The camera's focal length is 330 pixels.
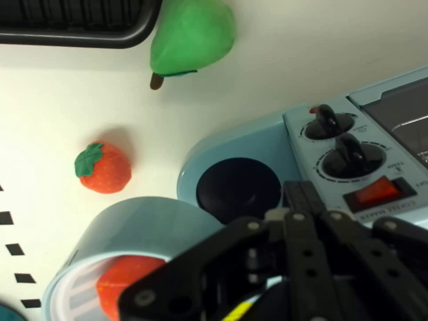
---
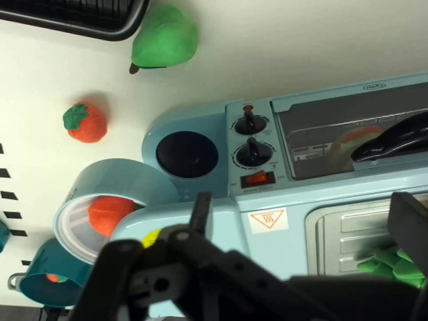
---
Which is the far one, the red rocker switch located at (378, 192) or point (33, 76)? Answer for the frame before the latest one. point (33, 76)
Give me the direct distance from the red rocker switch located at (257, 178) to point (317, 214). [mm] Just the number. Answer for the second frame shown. 63
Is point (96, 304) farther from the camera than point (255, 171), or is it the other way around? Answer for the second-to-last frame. point (255, 171)
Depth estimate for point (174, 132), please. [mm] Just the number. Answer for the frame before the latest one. 349
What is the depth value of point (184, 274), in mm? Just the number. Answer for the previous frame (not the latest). 96
